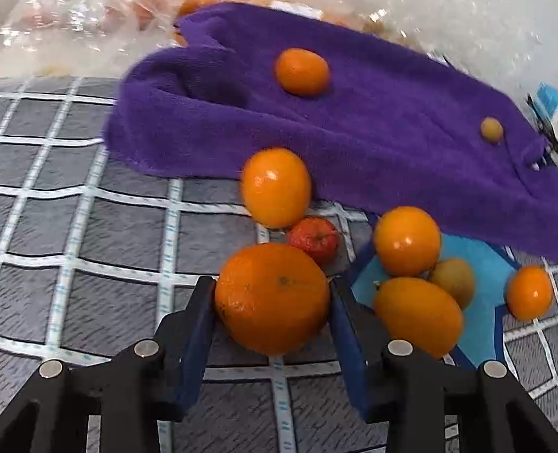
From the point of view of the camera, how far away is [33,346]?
0.092 meters

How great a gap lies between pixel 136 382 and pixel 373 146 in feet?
0.452

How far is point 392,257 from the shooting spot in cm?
14.1

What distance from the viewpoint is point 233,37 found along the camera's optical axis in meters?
0.232

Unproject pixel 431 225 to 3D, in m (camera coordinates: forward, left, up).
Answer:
(0.142, -0.071, 0.000)

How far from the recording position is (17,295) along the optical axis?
4.03 inches

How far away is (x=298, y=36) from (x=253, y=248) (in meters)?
0.245

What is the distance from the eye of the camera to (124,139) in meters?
0.149

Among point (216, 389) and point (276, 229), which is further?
point (276, 229)

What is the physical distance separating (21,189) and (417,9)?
1.451ft

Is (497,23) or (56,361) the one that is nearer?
(56,361)

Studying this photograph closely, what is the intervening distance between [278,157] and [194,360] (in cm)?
9.1

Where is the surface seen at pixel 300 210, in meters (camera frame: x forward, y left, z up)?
(0.143, -0.009, 0.007)

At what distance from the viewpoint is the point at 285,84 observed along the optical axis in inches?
8.43

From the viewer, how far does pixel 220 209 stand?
155 mm

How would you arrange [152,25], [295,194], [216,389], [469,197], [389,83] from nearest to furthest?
1. [216,389]
2. [295,194]
3. [469,197]
4. [152,25]
5. [389,83]

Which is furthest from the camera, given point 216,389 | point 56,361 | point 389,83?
point 389,83

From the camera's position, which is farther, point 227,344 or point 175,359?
point 227,344

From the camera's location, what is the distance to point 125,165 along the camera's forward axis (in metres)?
0.154

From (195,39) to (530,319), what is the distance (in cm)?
26.5

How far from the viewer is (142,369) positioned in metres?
0.069

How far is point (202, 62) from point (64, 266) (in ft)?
0.411

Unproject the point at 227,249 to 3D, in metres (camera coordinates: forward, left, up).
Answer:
(0.143, 0.023, -0.010)
